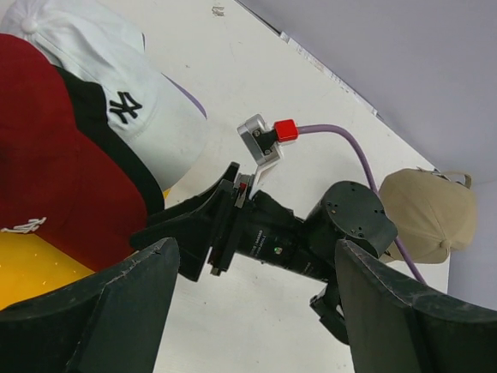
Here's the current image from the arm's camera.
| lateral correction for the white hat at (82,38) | left |
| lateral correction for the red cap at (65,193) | left |
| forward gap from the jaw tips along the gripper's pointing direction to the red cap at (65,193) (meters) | 0.14 |
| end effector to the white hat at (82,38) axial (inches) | 11 |
